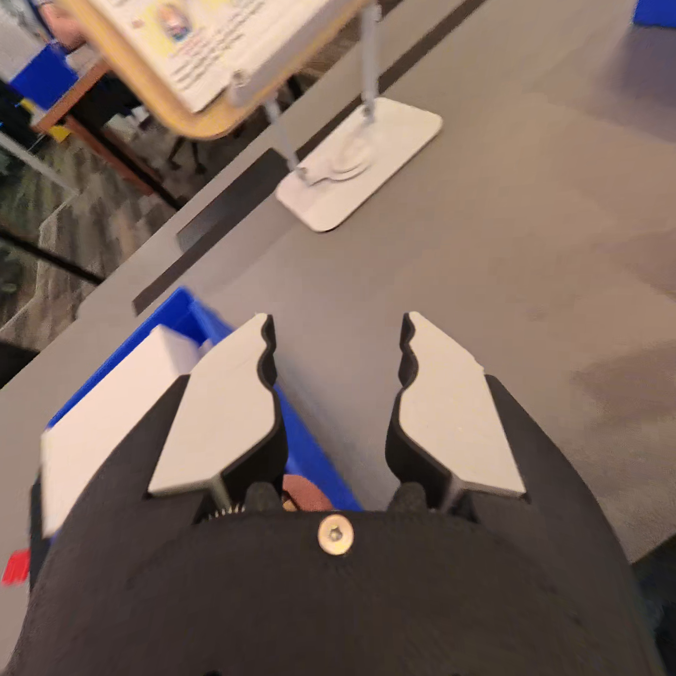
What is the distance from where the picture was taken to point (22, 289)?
270.8cm

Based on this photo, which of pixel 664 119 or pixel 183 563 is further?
pixel 664 119

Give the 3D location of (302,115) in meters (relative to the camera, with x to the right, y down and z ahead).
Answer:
(-0.067, -0.421, 0.536)

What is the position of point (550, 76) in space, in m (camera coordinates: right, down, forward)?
(0.255, -0.314, 0.341)

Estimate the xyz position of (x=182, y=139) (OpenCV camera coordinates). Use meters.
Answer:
(-1.182, -1.509, 2.157)

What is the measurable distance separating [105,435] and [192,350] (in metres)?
0.102

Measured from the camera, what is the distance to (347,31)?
2.081 m

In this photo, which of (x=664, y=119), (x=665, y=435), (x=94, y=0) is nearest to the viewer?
(x=665, y=435)

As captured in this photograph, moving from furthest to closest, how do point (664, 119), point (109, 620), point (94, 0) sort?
point (664, 119)
point (94, 0)
point (109, 620)

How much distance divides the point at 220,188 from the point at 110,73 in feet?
4.120

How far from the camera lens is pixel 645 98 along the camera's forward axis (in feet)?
0.931

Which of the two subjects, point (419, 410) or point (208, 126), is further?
point (208, 126)

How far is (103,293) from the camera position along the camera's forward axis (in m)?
0.588

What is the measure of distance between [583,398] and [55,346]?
34.13 inches

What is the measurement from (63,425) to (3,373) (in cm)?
84.8

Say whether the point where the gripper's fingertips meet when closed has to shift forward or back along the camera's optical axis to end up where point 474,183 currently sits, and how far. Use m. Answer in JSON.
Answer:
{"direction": "forward", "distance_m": 0.185}

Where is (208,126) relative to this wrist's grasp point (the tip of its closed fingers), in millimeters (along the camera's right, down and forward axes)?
(-128, -198, 137)

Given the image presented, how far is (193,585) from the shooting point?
4.3 cm

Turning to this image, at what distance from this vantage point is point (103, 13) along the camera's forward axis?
0.824 feet

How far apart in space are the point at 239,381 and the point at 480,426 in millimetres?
69

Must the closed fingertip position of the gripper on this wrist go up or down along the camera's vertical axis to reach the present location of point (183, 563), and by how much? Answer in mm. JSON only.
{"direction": "down", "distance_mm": 47}

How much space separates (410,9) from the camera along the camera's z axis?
521 mm

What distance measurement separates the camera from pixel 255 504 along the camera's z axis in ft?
0.184

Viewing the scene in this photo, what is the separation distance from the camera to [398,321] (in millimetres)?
302

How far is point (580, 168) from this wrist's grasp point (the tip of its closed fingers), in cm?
32.4

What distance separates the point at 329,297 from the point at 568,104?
0.342 meters

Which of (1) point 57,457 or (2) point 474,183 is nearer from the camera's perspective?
(1) point 57,457
